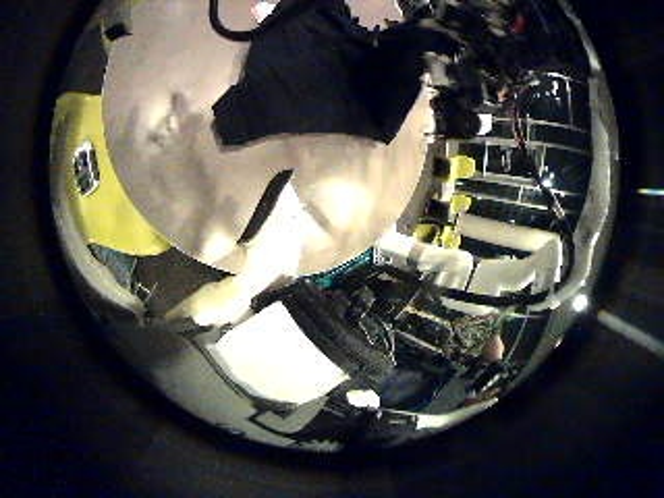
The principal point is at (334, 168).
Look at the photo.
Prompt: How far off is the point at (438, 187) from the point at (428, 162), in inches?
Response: 42.0 inches.

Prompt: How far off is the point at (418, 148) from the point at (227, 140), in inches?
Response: 21.7 inches.

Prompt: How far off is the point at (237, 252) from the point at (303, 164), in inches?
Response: 6.5 inches.

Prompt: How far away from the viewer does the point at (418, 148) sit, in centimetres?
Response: 51.4 centimetres.

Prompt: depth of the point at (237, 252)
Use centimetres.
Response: 18.5 centimetres.

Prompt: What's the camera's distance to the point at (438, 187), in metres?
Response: 3.167 metres.

